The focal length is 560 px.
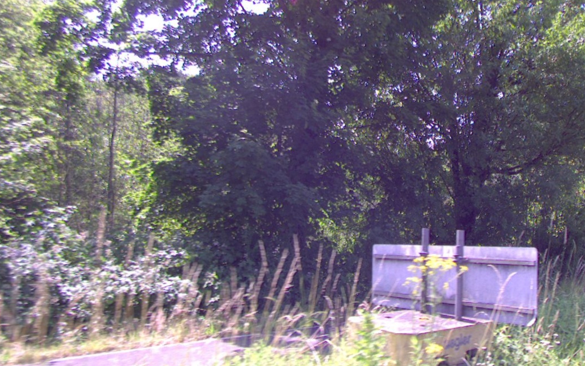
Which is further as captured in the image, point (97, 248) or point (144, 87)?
point (144, 87)

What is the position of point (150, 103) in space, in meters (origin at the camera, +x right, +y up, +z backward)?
(-3.26, 1.77, -13.91)

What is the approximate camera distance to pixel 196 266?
10247 millimetres

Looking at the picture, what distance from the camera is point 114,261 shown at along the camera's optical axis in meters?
10.1

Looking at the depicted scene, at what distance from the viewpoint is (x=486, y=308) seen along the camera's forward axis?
34.9 feet

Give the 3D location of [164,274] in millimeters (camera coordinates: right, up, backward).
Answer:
(-2152, -1511, -9927)

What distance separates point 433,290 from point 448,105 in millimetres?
8106

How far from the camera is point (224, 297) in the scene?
9.79 metres

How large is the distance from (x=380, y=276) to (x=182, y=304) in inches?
191

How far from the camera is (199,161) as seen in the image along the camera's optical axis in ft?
41.9

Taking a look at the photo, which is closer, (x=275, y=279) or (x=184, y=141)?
(x=275, y=279)

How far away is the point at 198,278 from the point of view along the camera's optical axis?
9.96 meters

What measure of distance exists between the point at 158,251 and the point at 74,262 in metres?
1.42

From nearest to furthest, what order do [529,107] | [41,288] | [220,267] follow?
1. [41,288]
2. [220,267]
3. [529,107]

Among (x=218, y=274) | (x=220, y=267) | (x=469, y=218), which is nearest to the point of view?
(x=218, y=274)

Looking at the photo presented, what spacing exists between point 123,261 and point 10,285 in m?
1.63

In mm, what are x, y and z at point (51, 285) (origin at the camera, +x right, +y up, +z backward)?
(-3447, -1448, -8658)

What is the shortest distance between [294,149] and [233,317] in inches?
153

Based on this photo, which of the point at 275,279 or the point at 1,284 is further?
the point at 275,279

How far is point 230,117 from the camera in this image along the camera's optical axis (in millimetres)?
11735

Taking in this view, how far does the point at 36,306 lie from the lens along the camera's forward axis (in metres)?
8.27

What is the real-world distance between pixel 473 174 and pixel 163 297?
954 cm

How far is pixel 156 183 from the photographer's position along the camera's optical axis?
546 inches
